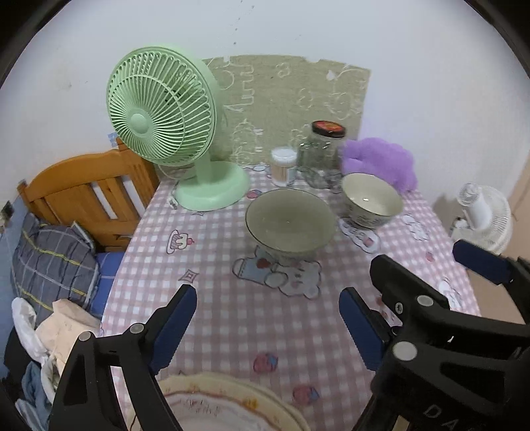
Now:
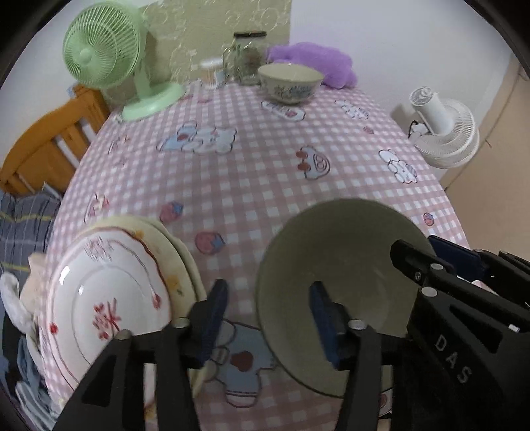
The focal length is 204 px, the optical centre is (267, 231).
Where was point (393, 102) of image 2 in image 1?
[437, 191]
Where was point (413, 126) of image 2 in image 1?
[456, 222]
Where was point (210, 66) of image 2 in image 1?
[283, 161]
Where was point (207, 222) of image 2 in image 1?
[303, 377]
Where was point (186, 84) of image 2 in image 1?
[248, 168]
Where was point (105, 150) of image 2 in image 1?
[162, 244]
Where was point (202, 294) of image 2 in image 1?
out of view
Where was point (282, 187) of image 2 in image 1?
hidden
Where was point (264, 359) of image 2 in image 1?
out of view
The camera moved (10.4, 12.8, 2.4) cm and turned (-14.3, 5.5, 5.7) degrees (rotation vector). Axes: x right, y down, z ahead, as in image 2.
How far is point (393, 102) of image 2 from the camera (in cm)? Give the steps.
Same point in image 1: (437, 191)
Lens distortion: too large to triangulate
Estimated depth ≈ 52.8 cm
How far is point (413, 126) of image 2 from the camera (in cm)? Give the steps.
Same point in image 1: (456, 222)
Lens distortion: too large to triangulate
Estimated depth ≈ 46.3 cm
